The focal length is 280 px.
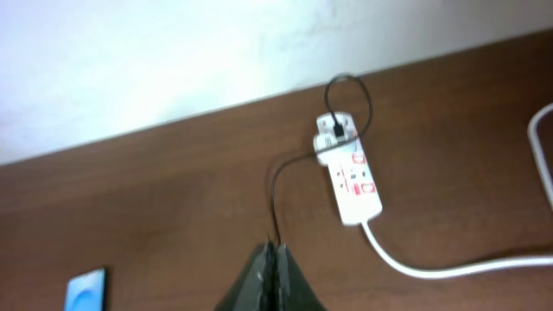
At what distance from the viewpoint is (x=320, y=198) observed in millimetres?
488

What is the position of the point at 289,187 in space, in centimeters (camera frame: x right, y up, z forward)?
(2.9, -6.0, 51.2)

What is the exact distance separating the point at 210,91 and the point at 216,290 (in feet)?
1.284

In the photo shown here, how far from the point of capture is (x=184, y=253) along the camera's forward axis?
1.613 ft

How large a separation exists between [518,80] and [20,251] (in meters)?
1.039

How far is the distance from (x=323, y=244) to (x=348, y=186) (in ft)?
0.333

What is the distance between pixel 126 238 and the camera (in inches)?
20.97

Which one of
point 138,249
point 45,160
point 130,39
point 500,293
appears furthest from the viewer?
point 45,160

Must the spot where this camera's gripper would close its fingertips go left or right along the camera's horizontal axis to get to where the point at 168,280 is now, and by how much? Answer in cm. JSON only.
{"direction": "left", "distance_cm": 17.8}

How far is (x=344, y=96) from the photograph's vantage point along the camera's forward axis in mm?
594

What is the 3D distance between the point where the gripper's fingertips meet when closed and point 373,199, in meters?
0.382

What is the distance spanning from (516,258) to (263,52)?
0.513 m

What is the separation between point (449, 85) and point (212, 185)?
0.508 m

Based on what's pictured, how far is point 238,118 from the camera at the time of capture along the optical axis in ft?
2.063

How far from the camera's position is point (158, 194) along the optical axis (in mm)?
570

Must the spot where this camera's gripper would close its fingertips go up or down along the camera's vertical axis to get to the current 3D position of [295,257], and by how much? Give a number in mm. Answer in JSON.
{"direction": "down", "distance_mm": 129}

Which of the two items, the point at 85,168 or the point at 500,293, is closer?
the point at 500,293

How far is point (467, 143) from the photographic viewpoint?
480 millimetres

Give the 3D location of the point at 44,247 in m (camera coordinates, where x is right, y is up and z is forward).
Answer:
(-0.467, -0.188, 0.565)

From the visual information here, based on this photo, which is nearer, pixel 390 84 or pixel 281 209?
pixel 281 209

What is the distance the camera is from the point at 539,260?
0.369 m

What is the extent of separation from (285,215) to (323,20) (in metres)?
0.352

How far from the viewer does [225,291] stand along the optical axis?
17.45 inches

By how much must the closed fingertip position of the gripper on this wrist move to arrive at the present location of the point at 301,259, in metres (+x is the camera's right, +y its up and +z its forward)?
(0.044, -0.130, 0.348)

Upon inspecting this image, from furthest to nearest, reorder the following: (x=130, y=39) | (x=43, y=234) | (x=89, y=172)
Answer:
1. (x=89, y=172)
2. (x=43, y=234)
3. (x=130, y=39)

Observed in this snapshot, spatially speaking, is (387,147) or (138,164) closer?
(387,147)

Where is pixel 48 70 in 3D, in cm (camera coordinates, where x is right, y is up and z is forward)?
(-41.8, 15.7, 51.6)
